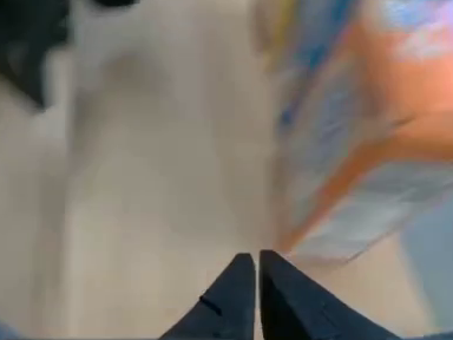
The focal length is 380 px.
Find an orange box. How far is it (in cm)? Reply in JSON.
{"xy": [402, 123], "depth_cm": 12.0}
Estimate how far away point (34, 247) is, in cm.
34.5
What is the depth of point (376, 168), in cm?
13.6
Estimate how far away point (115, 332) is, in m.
0.187
